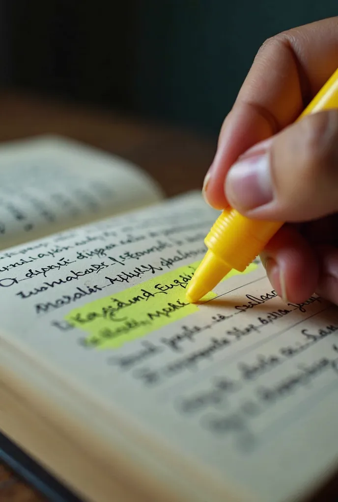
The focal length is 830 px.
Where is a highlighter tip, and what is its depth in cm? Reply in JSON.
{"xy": [206, 277], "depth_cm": 20.8}
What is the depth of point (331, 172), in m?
0.185
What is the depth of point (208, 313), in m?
0.203
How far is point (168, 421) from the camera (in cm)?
16.6
